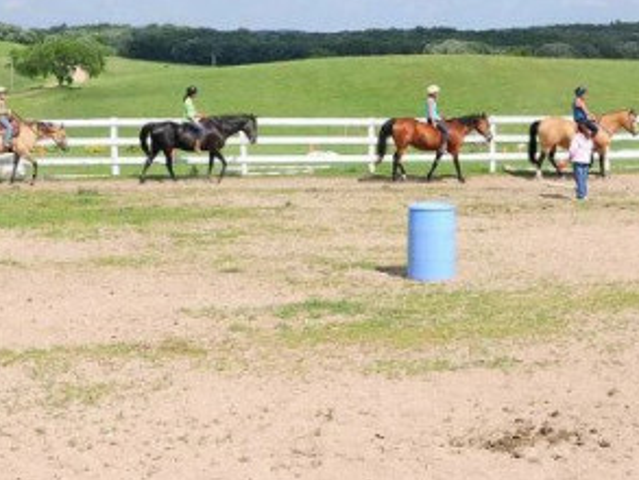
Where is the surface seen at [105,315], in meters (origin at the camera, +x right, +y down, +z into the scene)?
(-2.10, 0.74, 12.34)

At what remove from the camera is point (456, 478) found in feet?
24.9

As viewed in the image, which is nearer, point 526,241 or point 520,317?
point 520,317

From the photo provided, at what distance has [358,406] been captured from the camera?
9066 mm

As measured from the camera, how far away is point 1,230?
1862 cm

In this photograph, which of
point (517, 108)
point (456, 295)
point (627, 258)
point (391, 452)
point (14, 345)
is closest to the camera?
point (391, 452)

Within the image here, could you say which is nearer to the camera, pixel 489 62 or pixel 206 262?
pixel 206 262

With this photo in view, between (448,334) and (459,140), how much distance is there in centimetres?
1648

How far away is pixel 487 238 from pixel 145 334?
25.6ft

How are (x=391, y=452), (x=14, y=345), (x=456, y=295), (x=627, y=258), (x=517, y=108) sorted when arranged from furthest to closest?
(x=517, y=108) → (x=627, y=258) → (x=456, y=295) → (x=14, y=345) → (x=391, y=452)

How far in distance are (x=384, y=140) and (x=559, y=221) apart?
780 cm

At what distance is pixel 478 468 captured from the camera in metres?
7.79

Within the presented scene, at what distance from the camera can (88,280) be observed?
47.3 ft

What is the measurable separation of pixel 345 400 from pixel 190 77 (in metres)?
62.7

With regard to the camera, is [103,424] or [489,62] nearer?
[103,424]

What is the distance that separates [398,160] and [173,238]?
1034 centimetres

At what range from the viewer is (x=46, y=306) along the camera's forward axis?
42.0ft

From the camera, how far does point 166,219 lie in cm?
2045

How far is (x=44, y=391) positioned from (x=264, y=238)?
29.3 ft

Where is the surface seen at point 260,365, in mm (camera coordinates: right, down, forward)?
(-482, 1003, 10283)

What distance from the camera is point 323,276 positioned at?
14936 millimetres

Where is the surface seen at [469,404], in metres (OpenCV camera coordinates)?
(1.03, 1.14, 9.16)

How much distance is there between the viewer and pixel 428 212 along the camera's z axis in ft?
46.8
